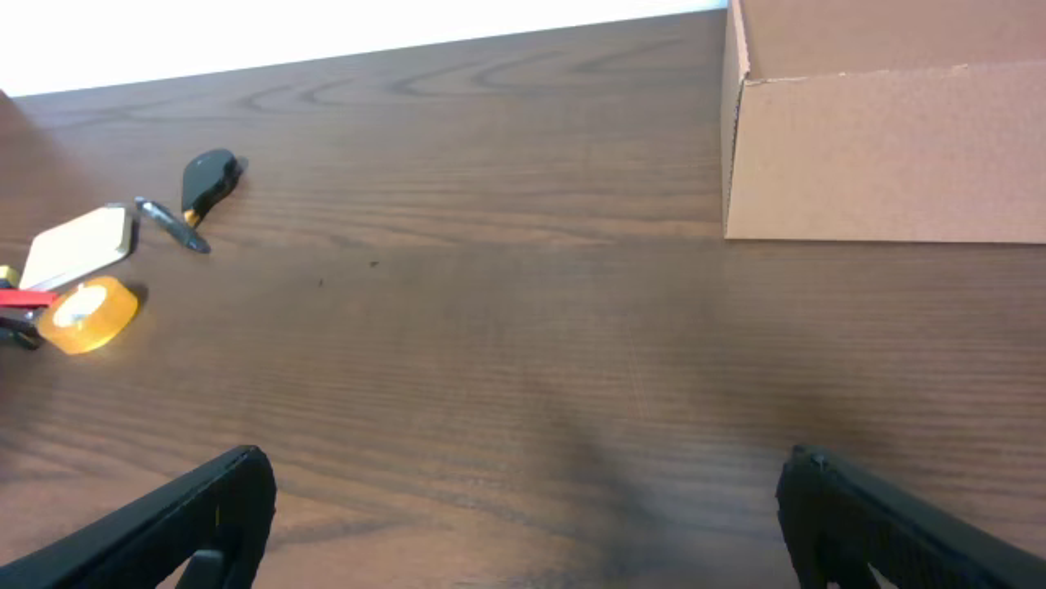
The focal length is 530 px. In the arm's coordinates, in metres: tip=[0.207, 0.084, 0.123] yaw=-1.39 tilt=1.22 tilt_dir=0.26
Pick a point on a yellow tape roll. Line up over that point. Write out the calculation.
Yellow tape roll: pixel (89, 316)
Spot straight below the gripper: below the image
Offset right in the image ~ -0.317 m
Offset up in the image ~ 0.191 m
Image right, in the arm's axes = (cos(yaw), sin(yaw)) = (cos(-1.39), sin(-1.39)) = (0.180, -0.984)
Image up, in the arm's axes = (-sin(yaw), cos(yaw)) = (0.984, 0.180)
Move = offset right * image right + offset up * image up = -0.317 * (0.180, -0.984) + 0.191 * (0.984, 0.180) = (0.131, 0.346) m
Goal = tip + move = (0.207, 0.084) + (0.131, 0.346) = (0.338, 0.430) m
Distance to move = sqrt(0.131**2 + 0.346**2) = 0.370 m
Lined up to begin with (within 0.02 m)? 0.370 >= 0.02, so no
